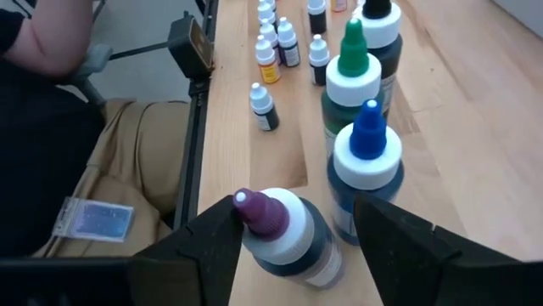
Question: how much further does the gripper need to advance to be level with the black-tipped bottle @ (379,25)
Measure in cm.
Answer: 7.3 cm.

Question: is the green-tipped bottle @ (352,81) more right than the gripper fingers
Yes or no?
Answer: Yes.

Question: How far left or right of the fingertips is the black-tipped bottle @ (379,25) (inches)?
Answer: Right by 1.9 in.

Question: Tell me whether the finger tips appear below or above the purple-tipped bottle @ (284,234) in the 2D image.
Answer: Above.

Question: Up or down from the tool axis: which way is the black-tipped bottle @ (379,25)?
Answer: Up.

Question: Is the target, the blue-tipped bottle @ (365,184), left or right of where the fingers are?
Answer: Right.

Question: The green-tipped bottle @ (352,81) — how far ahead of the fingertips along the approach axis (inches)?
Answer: 1.7 in.

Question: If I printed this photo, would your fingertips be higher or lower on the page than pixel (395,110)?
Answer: Lower.

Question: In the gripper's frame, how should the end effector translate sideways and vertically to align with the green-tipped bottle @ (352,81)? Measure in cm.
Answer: Right by 2.8 cm and up by 4.2 cm.

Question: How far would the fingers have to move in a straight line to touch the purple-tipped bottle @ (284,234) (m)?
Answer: 0.014 m.

